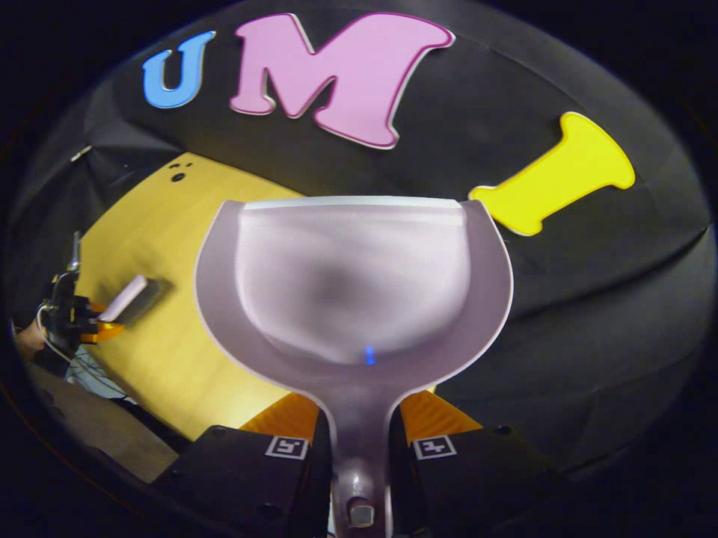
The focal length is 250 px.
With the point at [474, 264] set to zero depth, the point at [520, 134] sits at 3.1 cm.
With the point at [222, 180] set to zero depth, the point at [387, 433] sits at -39.7 cm.
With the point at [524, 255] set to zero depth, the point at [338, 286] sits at -20.7 cm.
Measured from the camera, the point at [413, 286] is 16.8 cm away.
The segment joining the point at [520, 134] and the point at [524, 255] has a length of 26.4 cm.
